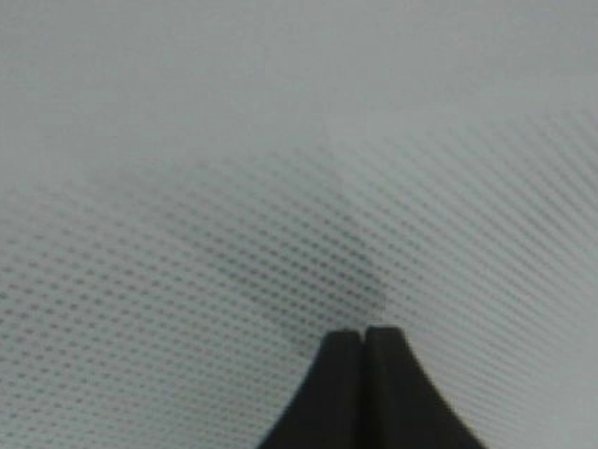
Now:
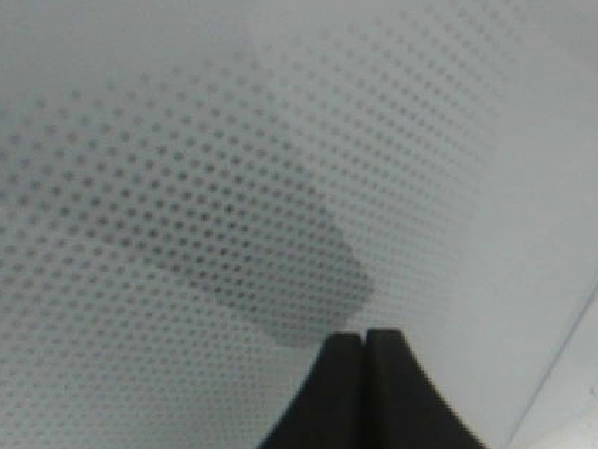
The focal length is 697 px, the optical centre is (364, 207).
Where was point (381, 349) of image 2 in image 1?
on the gripper
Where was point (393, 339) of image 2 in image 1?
on the gripper
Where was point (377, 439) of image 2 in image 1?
on the gripper
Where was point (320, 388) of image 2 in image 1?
on the gripper
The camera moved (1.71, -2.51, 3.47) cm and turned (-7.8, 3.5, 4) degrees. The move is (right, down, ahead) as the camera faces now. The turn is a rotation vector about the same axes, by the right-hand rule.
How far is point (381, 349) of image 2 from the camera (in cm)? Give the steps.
Match in image 1: it moves with the camera, so can't triangulate
Estimated depth ≈ 10.7 cm
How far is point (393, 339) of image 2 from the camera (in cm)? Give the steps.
Match in image 1: it moves with the camera, so can't triangulate
Estimated depth ≈ 11.1 cm
